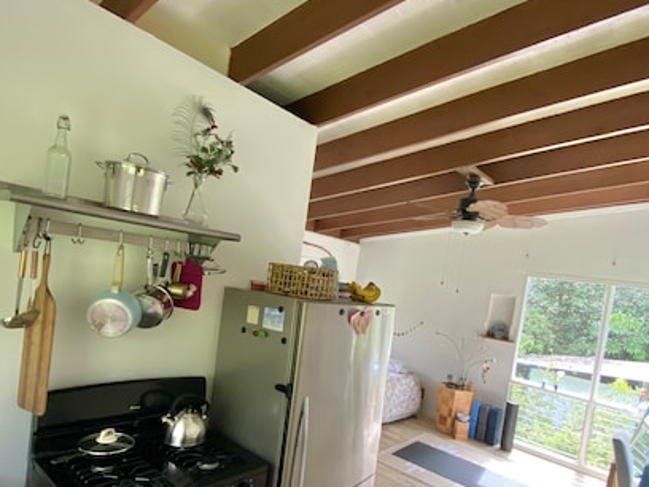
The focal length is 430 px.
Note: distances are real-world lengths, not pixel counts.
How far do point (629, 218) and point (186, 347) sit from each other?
465cm

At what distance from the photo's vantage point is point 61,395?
1686mm

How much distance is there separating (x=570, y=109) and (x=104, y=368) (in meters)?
2.91

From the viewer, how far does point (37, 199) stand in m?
1.40

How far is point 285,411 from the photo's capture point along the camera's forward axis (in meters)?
1.81

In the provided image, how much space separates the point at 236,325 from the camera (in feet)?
7.06

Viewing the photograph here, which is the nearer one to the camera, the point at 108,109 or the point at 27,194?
the point at 27,194

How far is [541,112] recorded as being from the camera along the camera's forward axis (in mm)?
2673

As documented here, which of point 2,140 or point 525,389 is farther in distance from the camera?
point 525,389

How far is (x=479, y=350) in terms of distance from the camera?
5.40 metres

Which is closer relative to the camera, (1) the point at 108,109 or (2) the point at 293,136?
(1) the point at 108,109

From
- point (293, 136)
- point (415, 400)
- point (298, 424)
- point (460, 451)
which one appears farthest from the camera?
point (415, 400)

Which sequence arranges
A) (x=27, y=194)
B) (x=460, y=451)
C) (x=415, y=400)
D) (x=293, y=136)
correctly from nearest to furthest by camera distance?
1. (x=27, y=194)
2. (x=293, y=136)
3. (x=460, y=451)
4. (x=415, y=400)

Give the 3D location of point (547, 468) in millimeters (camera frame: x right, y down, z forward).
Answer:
(2468, 2486, 4268)

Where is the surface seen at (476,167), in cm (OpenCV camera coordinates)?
(126, -60, 353)

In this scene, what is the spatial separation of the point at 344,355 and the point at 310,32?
1434 millimetres

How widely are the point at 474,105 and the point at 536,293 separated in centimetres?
342

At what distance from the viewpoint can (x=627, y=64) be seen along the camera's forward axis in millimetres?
1963

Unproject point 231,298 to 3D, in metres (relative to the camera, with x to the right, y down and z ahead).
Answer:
(-0.47, 0.30, 2.21)

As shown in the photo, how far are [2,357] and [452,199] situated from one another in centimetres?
398

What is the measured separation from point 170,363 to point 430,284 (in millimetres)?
4661

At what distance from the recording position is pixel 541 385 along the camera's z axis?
15.8 ft

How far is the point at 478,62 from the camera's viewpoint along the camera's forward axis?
1912 millimetres
